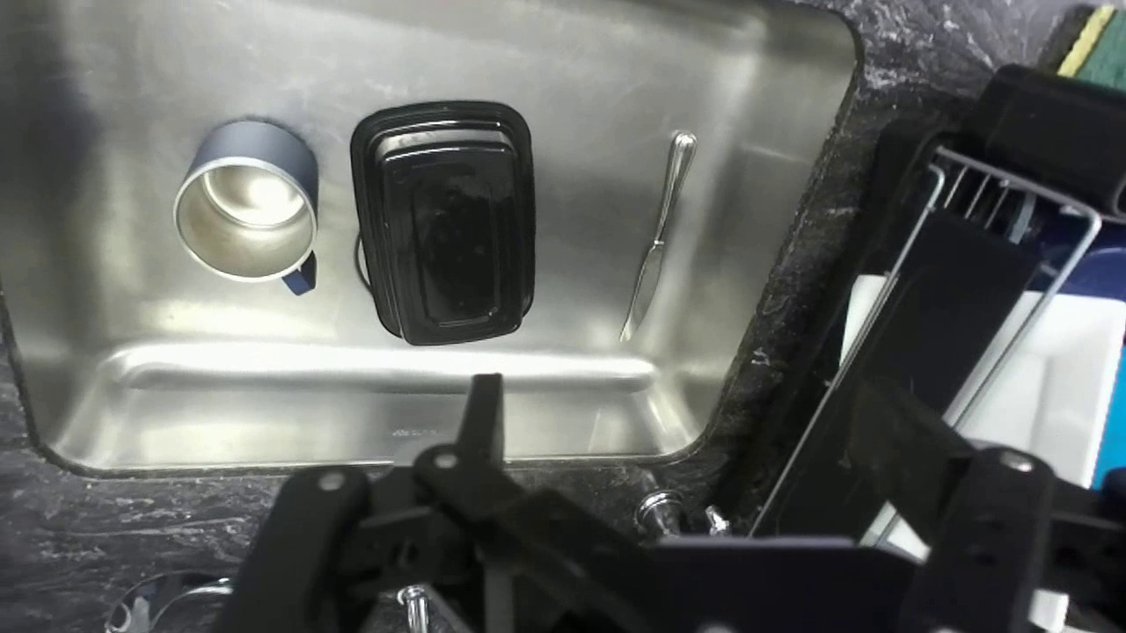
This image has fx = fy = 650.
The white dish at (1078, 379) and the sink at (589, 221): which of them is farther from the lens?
The sink.
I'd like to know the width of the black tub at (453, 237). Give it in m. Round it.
0.15 metres.
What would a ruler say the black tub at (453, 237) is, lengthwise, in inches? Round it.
8 inches.
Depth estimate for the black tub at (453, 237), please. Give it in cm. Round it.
53 centimetres.
